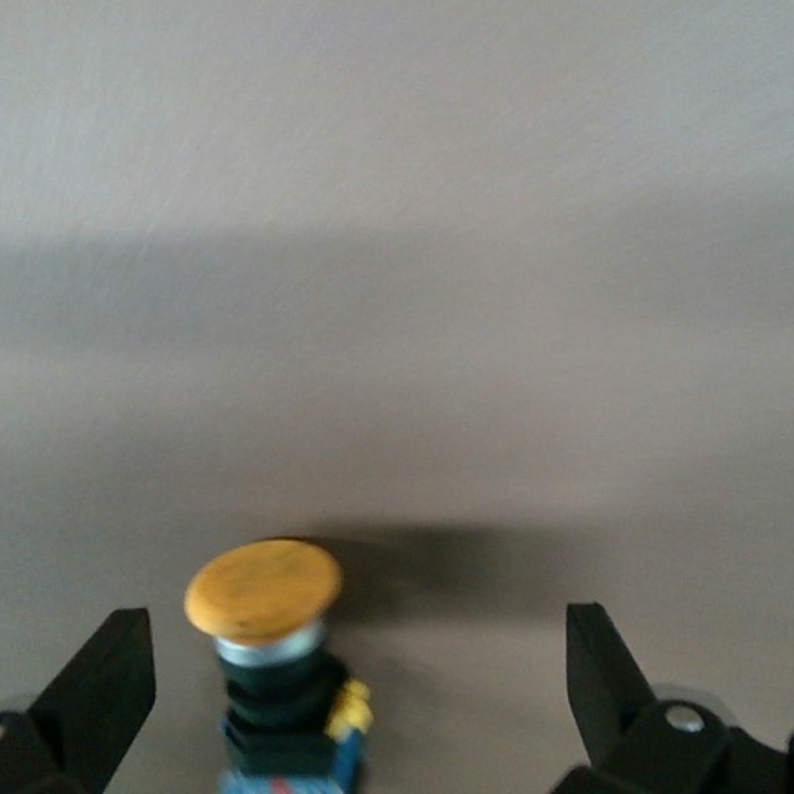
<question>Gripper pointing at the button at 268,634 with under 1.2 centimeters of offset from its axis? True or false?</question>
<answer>false</answer>
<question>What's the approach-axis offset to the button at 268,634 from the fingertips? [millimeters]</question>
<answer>about 9 millimeters</answer>
